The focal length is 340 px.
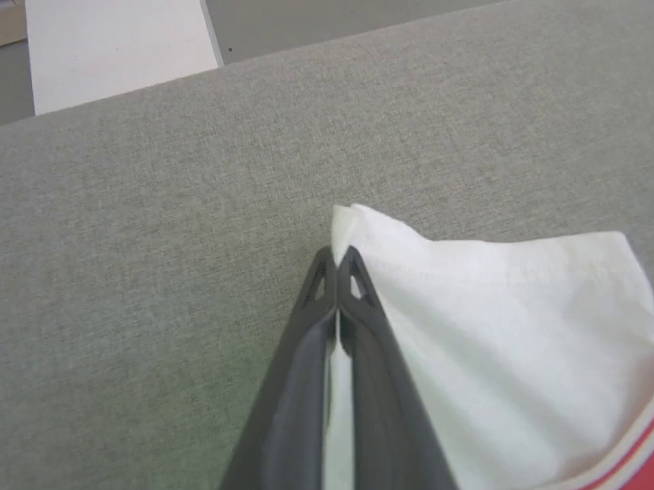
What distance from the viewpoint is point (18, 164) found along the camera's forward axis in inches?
5.34

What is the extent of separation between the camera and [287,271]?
0.126m

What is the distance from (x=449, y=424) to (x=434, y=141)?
11.1 cm

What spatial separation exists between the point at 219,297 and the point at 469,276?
94 millimetres

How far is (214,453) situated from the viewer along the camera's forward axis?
4.37 inches

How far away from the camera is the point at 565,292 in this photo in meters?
0.128

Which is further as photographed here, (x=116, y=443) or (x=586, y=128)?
(x=586, y=128)

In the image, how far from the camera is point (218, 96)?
0.146m

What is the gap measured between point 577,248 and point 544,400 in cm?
6.0

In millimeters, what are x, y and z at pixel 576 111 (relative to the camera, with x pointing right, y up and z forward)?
(116, 62, 148)

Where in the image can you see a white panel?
(115,47)

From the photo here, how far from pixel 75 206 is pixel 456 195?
15.5 centimetres

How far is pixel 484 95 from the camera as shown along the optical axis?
149 mm

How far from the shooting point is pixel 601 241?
13.1 cm

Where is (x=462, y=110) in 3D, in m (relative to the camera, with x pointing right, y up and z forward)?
(0.061, 0.061, 0.146)

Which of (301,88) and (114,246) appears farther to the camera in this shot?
(301,88)

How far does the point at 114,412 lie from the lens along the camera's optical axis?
0.113 metres
